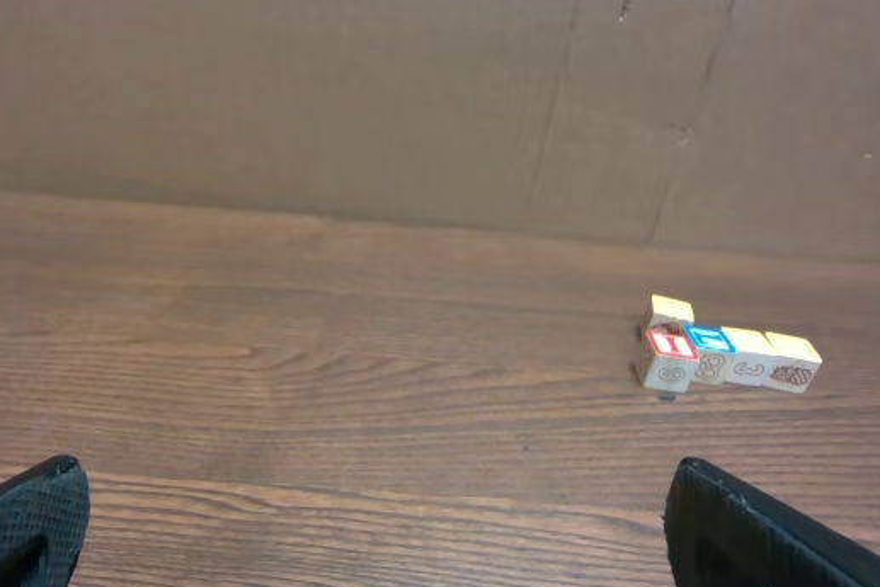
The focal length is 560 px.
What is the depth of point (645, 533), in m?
0.287
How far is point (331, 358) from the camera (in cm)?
39.5
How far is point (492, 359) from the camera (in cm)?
40.8
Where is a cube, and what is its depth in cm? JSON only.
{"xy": [797, 364], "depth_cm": 39.3}
